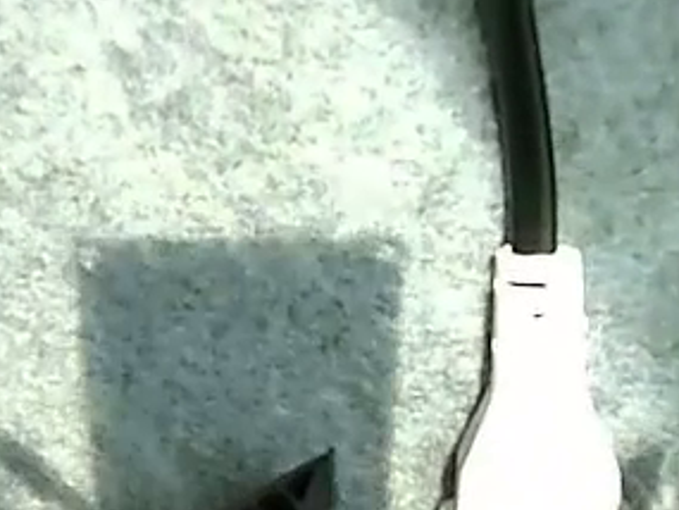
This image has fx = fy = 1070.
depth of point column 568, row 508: 12.8 cm
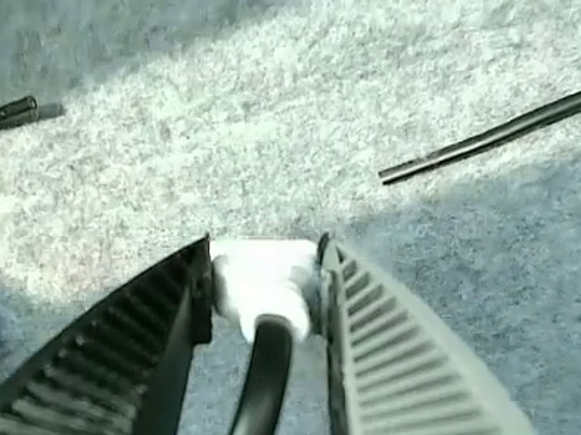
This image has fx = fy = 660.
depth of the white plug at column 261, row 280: 13.0 cm
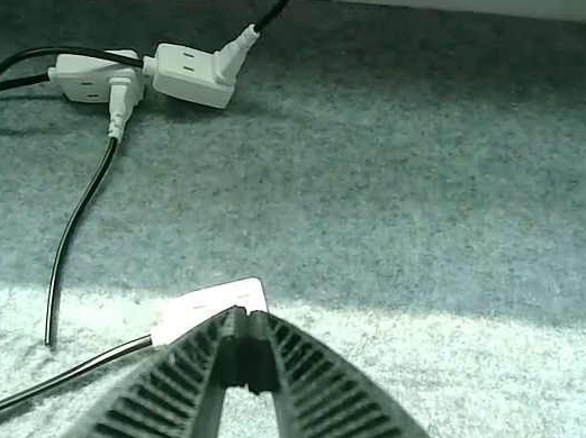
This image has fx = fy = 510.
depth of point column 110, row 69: 31.0 cm
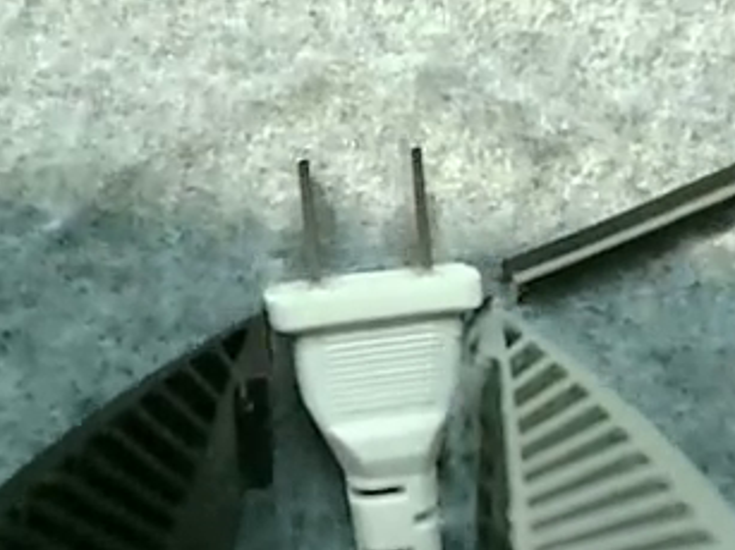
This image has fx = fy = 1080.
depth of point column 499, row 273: 13.1 cm
